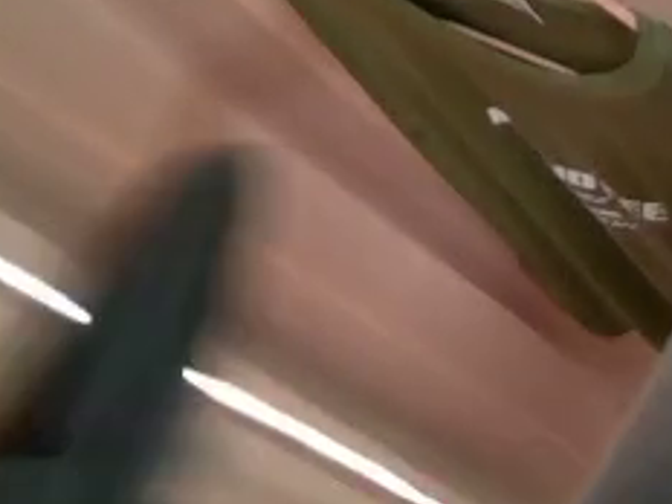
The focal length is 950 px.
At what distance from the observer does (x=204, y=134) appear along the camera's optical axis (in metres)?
0.66

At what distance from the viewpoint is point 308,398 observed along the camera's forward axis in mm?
784

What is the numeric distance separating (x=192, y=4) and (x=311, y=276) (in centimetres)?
22.7

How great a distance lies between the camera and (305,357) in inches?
30.17

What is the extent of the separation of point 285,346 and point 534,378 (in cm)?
28.1

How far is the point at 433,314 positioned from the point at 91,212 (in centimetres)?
30.9

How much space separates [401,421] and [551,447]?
204mm

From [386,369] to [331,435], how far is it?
0.237 feet

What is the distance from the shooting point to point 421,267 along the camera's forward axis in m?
0.80

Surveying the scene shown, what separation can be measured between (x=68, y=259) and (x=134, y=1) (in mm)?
176

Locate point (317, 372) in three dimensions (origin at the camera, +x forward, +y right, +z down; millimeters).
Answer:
(778, -13, 96)

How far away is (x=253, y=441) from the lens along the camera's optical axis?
0.77 meters

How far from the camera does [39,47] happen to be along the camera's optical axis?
0.59 meters

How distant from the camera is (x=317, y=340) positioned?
2.515 ft

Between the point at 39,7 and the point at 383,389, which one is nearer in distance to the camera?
the point at 39,7

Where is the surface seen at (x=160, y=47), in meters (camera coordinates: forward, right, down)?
(0.627, -0.112, -0.135)

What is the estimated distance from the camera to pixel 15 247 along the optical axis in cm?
63.0

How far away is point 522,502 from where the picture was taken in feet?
3.14

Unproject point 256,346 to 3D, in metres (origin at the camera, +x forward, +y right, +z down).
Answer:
(0.744, -0.059, 0.072)
